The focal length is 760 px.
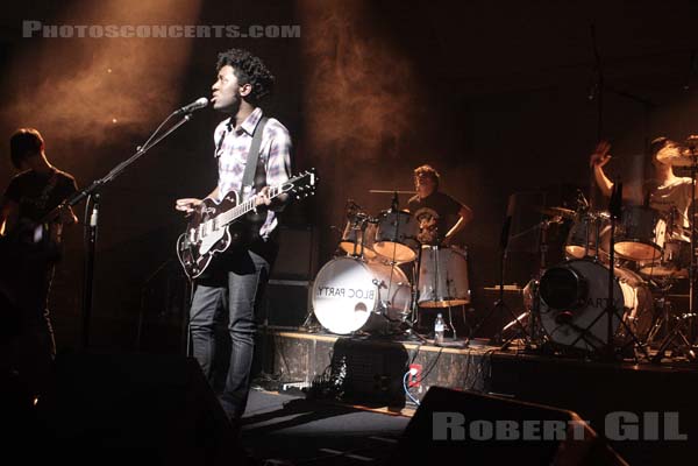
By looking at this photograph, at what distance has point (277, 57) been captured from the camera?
9.43 meters

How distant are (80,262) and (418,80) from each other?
186 inches

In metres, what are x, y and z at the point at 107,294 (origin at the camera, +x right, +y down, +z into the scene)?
(-2.84, 0.72, 8.93)

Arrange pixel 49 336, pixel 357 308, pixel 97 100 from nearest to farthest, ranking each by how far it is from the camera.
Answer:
pixel 49 336
pixel 357 308
pixel 97 100

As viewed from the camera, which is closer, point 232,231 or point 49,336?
point 232,231

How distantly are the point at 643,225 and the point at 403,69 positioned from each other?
14.3ft

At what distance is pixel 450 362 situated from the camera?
6.17m

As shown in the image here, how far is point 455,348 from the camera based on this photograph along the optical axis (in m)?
6.20

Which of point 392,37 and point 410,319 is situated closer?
point 410,319

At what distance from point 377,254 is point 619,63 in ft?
11.9

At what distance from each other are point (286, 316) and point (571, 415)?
6346mm

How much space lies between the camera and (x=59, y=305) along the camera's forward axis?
8.56 metres

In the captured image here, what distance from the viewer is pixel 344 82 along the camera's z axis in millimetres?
9328

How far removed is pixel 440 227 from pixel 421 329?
3.71ft

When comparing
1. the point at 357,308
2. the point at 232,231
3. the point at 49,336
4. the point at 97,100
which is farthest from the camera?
the point at 97,100

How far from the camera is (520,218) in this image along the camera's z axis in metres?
8.25

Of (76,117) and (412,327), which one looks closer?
(412,327)

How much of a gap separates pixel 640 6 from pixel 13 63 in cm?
696

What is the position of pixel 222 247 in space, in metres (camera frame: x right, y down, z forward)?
(-0.74, 0.09, 4.45)

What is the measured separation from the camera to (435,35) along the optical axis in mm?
9758

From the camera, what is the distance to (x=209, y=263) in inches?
178

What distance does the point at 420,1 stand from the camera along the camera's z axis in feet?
31.4

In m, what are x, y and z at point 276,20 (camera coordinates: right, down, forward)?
(-0.87, -2.53, 9.04)
